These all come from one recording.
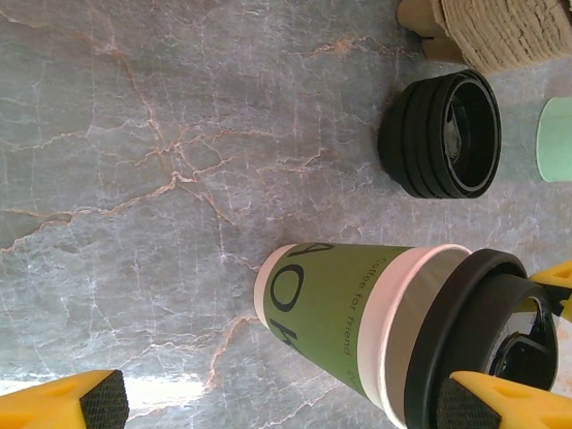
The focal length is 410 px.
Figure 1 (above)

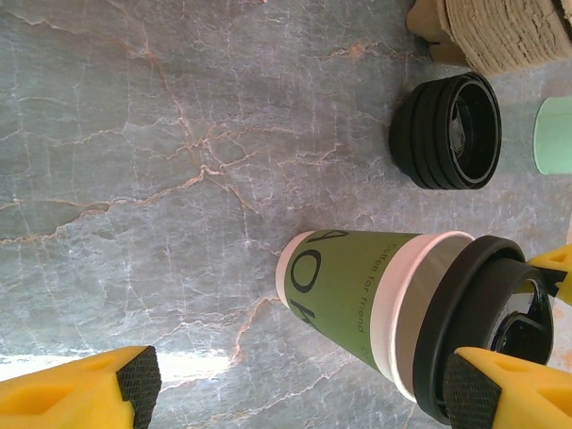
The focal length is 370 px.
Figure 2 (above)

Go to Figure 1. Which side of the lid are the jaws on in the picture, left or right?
left
